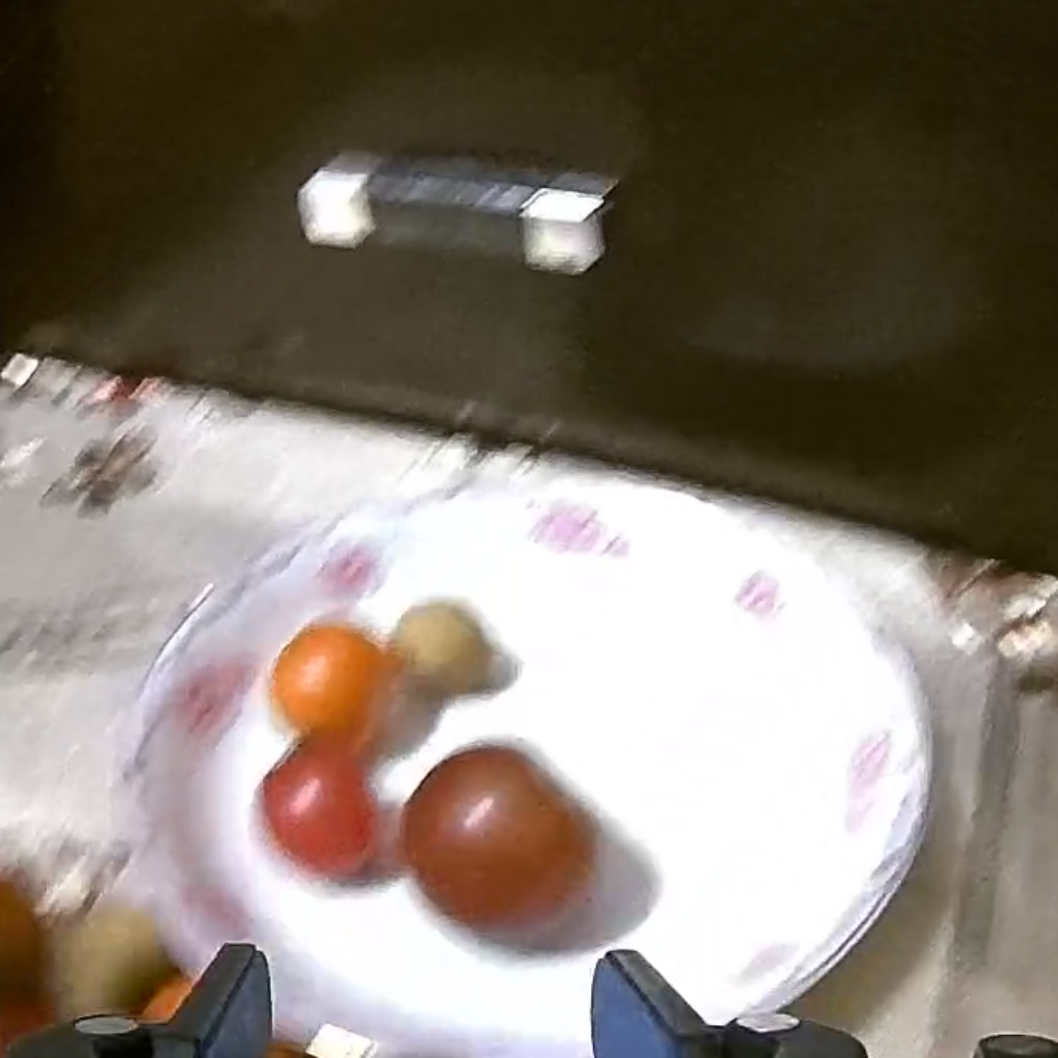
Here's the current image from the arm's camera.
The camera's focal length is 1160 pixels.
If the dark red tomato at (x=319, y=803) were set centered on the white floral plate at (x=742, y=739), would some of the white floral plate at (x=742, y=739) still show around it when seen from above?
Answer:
yes
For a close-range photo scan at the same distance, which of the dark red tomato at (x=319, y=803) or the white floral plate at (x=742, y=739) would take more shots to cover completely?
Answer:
the white floral plate
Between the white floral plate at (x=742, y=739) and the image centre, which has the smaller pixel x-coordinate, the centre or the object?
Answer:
the centre
